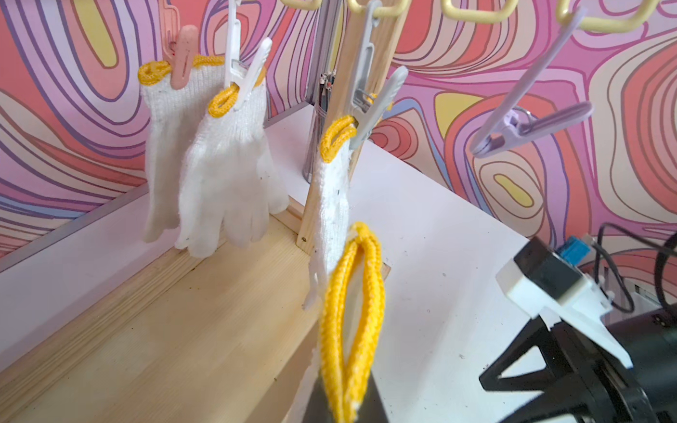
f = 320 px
When you look at this photo, can you tell me which of the two, the surface at <621, 66> or the surface at <403, 105>, is positioned farther away from the camera that took it? Answer: The surface at <403, 105>, by depth.
What is the distance between the camera and the surface at <171, 160>? Roughly is fine. Answer: Looks like 11 inches.
Tell me how far into the scene the surface at <539, 161> sits, measured from the camera. Roughly is fine. Answer: The depth is 24 inches.
How much extra distance from the camera does the surface at <435, 109> have compared with the surface at <404, 310>? Roughly is fine. Answer: Just about 8 inches.
